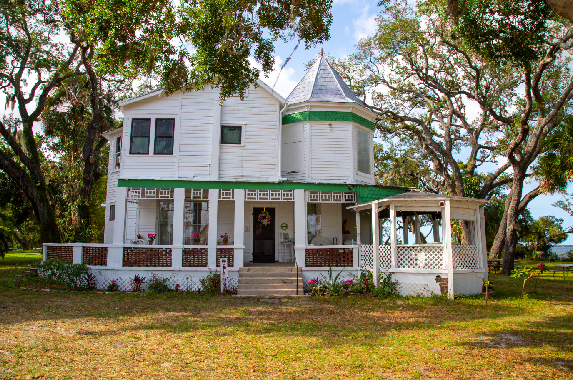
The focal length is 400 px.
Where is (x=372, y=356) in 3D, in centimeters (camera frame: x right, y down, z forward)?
(148, 285, 683)

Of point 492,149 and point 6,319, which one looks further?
point 492,149

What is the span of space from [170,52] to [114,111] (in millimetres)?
16613

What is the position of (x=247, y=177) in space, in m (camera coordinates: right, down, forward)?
(-1.44, -0.48, 14.82)

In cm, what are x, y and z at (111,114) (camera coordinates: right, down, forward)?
(-1073, -459, 2441)

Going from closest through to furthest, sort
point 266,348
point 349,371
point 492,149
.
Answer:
1. point 349,371
2. point 266,348
3. point 492,149

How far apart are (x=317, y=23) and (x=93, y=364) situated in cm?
858

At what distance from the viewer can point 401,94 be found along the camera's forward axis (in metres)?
24.2

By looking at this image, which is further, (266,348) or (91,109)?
(91,109)

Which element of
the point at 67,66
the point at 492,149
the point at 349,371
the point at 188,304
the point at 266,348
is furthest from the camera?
the point at 492,149

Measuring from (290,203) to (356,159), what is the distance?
320 cm

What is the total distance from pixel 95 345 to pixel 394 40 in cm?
2057

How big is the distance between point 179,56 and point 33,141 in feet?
42.4

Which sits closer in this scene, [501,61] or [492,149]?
[501,61]

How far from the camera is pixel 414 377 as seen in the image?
586 cm

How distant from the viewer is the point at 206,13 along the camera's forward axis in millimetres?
9378

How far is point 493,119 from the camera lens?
25.8 metres

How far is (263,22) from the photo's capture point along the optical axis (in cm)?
1004

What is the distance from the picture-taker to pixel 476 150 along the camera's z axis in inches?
916

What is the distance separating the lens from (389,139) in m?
27.5

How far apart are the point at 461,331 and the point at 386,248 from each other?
5000 millimetres

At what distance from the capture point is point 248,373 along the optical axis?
593 centimetres

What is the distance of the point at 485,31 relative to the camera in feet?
35.4
